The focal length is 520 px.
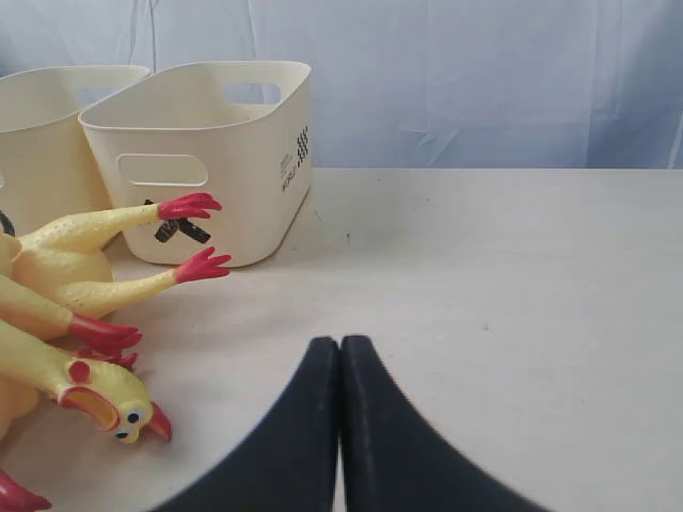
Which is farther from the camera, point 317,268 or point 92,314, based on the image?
point 317,268

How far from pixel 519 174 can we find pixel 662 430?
1.282 ft

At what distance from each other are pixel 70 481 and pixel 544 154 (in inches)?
27.38

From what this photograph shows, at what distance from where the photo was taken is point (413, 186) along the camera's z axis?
64.6cm

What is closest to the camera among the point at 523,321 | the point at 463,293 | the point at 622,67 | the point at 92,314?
the point at 92,314

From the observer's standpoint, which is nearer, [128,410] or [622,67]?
[128,410]

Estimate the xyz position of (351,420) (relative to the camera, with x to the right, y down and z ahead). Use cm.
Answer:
(0.2, 3.0, 8.5)

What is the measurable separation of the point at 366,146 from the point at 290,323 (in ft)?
1.436

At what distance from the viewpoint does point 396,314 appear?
17.05 inches

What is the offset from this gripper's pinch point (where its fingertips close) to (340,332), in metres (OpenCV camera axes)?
(0.001, 0.046, 0.297)

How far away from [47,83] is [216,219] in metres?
0.358

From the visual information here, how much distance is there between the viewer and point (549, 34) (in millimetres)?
683

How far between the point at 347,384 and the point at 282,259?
0.424m

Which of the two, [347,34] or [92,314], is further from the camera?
[347,34]

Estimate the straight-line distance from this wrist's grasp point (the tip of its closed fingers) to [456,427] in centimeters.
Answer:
24.3

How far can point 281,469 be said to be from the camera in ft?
0.223

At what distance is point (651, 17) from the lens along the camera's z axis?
654mm

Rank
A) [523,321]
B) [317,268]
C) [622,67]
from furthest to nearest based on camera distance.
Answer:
[622,67] > [317,268] > [523,321]

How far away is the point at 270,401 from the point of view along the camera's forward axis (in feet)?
1.178

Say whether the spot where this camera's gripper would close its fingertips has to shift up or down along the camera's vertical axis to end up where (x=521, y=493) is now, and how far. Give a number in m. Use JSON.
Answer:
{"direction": "down", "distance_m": 0.111}

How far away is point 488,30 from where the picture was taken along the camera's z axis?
0.692m

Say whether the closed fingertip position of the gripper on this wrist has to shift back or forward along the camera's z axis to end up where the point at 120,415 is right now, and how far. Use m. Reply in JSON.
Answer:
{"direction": "forward", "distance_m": 0.191}

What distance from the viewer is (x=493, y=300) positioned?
443 mm

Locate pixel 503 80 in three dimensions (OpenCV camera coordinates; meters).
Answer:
(0.223, -0.210, 0.722)

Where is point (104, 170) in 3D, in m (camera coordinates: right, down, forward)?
(-0.207, -0.056, 0.464)

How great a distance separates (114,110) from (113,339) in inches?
10.38

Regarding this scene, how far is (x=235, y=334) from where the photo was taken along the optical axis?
0.422 meters
